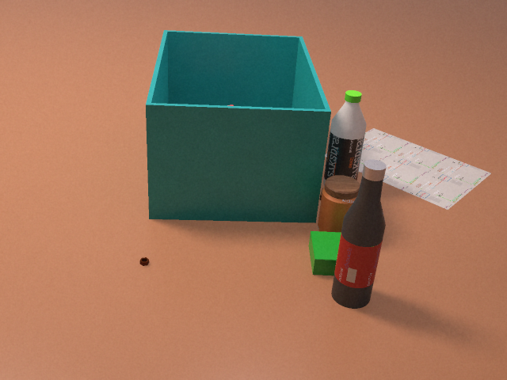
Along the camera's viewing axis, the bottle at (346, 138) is 1.157 m out.
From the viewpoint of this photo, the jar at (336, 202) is 1.035 m away.
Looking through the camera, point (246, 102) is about 1.413 m away.
